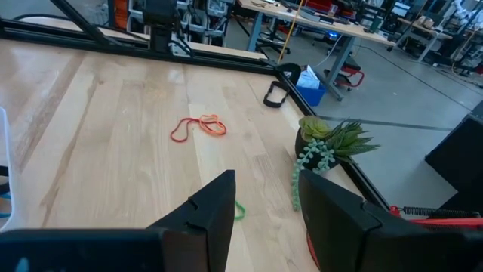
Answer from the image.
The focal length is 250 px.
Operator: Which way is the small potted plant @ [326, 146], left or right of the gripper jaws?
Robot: right
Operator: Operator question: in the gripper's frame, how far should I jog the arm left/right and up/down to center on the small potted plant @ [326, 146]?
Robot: 5.3 inches right and 4.2 inches down
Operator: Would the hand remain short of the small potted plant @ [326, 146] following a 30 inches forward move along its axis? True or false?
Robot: false
